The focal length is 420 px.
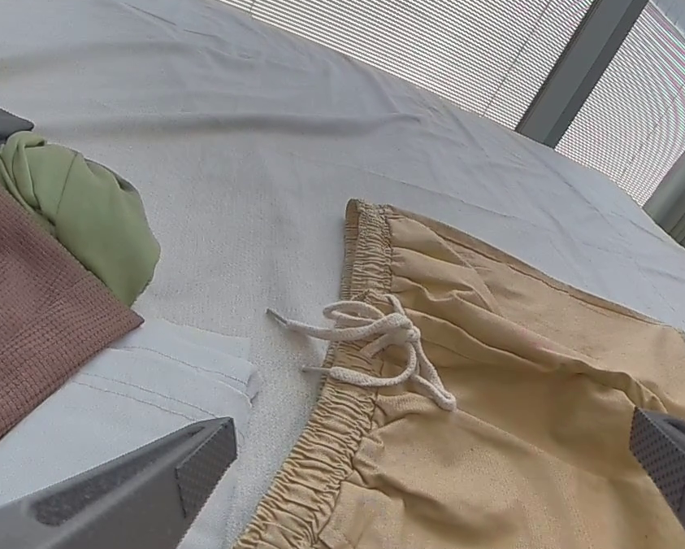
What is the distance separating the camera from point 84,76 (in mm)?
371

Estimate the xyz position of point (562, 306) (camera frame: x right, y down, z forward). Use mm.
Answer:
(238, 40, 421)

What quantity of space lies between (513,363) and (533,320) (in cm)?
12.2

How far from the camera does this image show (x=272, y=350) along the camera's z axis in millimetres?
257

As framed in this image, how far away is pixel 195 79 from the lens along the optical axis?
470 mm

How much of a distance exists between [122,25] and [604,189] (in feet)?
4.201

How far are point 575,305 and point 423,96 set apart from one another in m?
0.729

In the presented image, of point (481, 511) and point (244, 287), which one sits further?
point (244, 287)

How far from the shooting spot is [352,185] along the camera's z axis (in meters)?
0.443

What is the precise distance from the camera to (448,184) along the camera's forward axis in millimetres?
564

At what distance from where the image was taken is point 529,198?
2.247 feet

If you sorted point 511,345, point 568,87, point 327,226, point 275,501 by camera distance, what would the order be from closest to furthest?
point 275,501
point 511,345
point 327,226
point 568,87

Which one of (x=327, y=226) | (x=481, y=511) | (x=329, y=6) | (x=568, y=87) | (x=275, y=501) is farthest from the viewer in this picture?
(x=568, y=87)

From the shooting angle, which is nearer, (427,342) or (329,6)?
(427,342)

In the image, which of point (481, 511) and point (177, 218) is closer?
point (481, 511)

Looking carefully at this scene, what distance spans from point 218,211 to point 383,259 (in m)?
0.134

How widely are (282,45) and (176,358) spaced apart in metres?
0.743

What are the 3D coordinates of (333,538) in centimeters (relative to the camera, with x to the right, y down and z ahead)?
(-0.7, 11.5, 17.3)

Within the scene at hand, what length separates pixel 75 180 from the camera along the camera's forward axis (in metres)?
0.211

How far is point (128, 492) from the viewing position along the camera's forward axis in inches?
2.60

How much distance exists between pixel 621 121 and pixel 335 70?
116.8 centimetres

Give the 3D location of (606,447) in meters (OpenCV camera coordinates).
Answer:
(0.177, 0.127, 0.249)

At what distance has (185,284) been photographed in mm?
267
